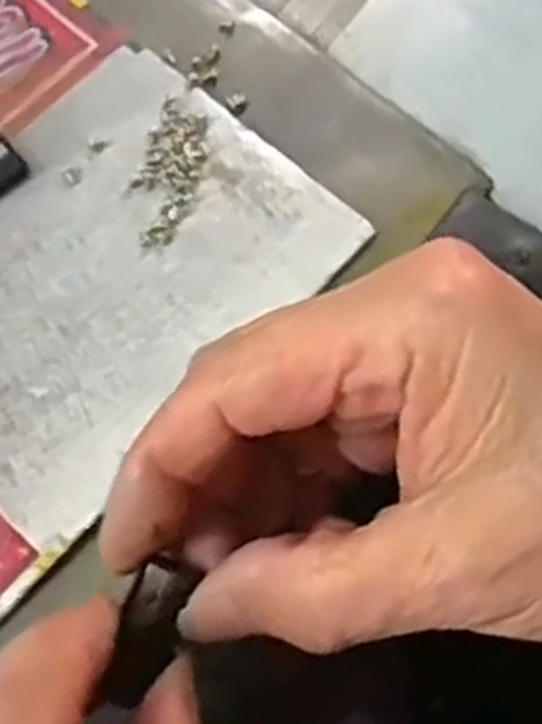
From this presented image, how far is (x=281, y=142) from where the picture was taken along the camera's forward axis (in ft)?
0.958

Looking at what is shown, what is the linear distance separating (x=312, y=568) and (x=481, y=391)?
0.042 m

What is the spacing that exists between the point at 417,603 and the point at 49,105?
177mm

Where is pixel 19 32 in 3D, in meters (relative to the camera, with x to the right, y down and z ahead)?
(-0.072, -0.095, 0.300)

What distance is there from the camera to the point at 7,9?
30.3 centimetres

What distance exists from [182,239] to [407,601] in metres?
0.128

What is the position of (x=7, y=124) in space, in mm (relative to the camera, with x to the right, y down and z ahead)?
(-72, -65, 288)

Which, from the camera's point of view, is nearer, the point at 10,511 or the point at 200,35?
the point at 10,511

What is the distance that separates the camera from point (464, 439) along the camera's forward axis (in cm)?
18.0

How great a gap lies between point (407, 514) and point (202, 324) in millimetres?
102

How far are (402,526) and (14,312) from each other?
0.130m

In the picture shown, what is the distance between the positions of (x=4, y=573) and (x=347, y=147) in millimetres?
142

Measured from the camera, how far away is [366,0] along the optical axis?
1.011 feet

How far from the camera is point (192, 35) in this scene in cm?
30.1

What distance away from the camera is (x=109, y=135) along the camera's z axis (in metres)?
0.288

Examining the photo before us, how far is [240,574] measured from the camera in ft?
0.636

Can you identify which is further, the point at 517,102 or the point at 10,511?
the point at 517,102

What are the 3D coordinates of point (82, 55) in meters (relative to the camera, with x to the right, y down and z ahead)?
(-0.054, -0.087, 0.299)

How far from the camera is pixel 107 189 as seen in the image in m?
0.284

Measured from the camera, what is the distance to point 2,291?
274mm
